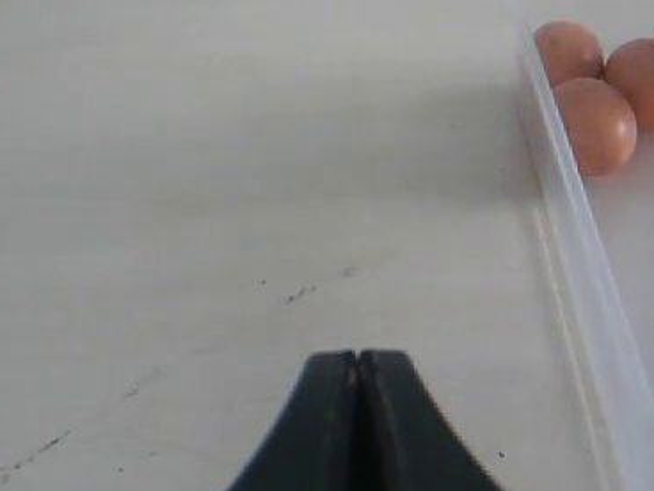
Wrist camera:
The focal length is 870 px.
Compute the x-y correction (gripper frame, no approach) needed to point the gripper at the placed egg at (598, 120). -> right 0.114 m and down 0.044 m
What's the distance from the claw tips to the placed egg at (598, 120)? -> 0.317 m
